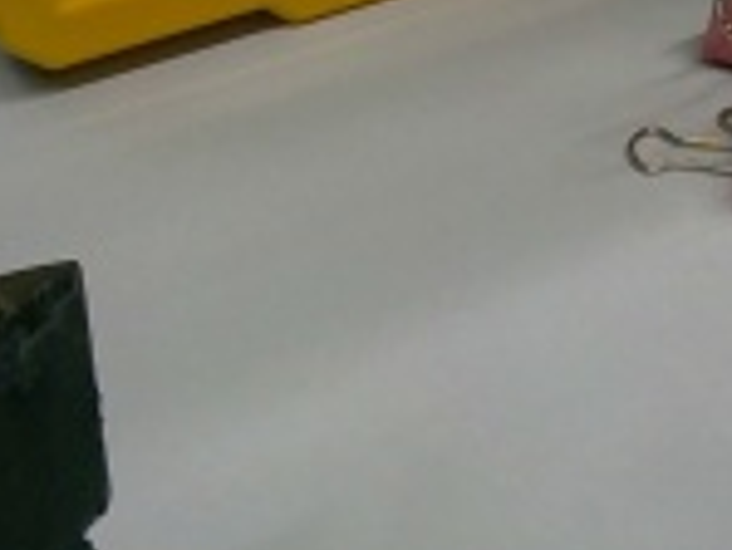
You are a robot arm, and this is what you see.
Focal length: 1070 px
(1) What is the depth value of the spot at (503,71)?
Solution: Approx. 287 mm.
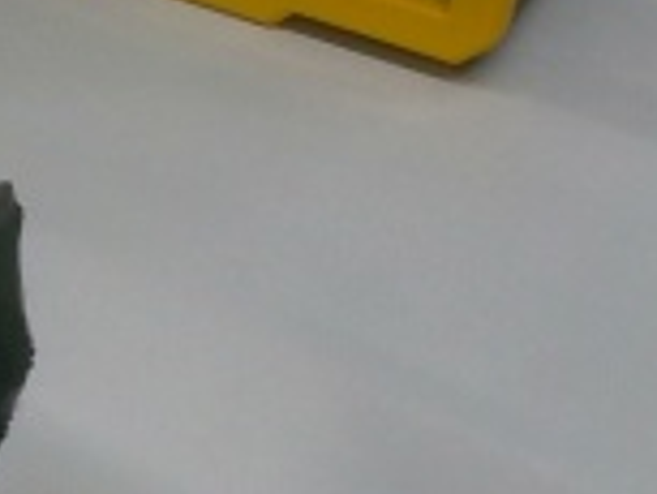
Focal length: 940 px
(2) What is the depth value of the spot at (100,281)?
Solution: Approx. 219 mm.
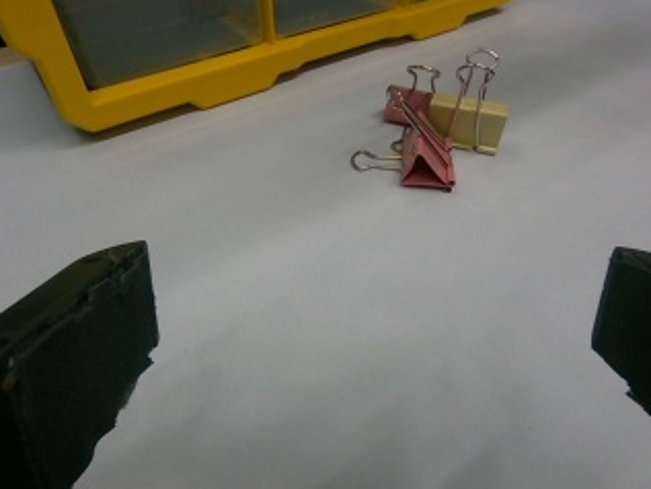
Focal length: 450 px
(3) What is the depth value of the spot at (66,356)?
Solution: Approx. 66 mm.
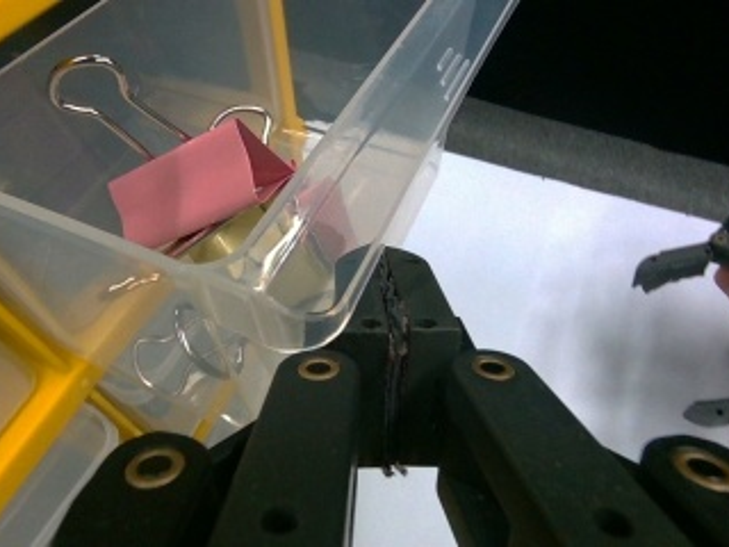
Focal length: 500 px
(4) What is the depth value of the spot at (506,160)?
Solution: Approx. 1361 mm.
